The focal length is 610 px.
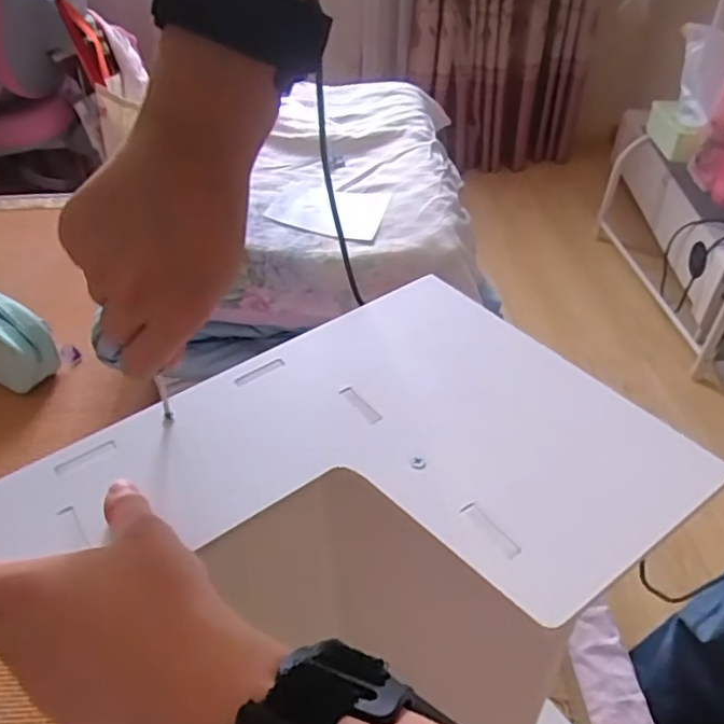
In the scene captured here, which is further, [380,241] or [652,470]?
[380,241]

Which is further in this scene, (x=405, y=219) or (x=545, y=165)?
(x=545, y=165)

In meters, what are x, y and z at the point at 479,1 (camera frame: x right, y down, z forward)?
(0.408, -1.248, 2.097)

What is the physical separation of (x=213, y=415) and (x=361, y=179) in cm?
56.1

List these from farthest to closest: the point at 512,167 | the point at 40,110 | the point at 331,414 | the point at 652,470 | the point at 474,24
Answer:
the point at 512,167 > the point at 474,24 > the point at 40,110 > the point at 331,414 > the point at 652,470

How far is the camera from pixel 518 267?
75.80 inches

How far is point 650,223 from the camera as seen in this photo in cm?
188.1

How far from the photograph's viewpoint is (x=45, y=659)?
22.1 centimetres

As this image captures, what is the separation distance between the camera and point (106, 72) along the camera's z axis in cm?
167.1

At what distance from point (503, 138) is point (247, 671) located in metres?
2.45

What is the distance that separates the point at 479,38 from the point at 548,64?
272 millimetres

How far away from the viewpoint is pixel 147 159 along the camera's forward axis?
23.9 centimetres

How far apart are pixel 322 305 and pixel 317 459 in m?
0.43

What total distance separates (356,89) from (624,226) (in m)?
1.20

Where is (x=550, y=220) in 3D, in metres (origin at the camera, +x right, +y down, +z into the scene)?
(0.648, -0.490, 2.121)

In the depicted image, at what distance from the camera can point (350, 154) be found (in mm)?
867

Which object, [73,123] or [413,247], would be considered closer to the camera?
[413,247]

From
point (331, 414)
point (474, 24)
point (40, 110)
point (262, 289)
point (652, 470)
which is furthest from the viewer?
point (474, 24)

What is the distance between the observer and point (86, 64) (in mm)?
1634

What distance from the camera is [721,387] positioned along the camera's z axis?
1519 mm

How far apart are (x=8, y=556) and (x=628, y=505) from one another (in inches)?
10.75

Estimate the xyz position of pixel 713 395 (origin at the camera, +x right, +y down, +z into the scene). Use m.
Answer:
(0.853, 0.081, 1.514)

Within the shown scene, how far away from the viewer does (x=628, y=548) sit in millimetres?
257
